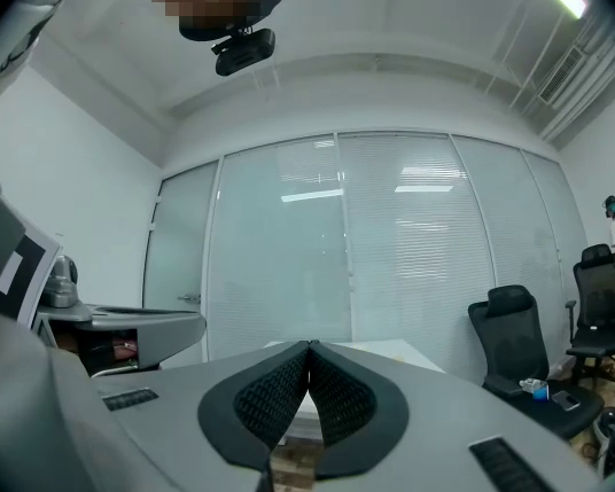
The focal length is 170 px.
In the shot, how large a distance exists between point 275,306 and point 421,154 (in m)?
1.59

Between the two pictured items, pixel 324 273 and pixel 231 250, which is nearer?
pixel 324 273

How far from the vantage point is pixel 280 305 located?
3.459 feet

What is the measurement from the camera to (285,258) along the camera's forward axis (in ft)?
3.70

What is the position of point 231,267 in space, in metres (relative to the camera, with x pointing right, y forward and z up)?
(-0.545, 1.178, -0.153)

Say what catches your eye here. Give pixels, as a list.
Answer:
- glass partition [403, 258]

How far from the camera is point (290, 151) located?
1352 mm

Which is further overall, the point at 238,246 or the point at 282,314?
the point at 238,246

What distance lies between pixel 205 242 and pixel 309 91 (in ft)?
6.22

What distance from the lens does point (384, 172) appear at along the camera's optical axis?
116.4 cm

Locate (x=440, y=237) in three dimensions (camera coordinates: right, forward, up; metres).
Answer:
(0.874, 0.980, 0.060)

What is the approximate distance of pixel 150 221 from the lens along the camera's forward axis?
1.48m

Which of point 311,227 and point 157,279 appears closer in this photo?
point 311,227

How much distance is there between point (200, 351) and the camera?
3.437ft

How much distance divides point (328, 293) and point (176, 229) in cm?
144.5

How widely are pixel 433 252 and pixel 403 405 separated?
1.20 metres

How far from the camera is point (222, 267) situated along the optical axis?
1190 millimetres

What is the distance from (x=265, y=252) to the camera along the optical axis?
1160 millimetres
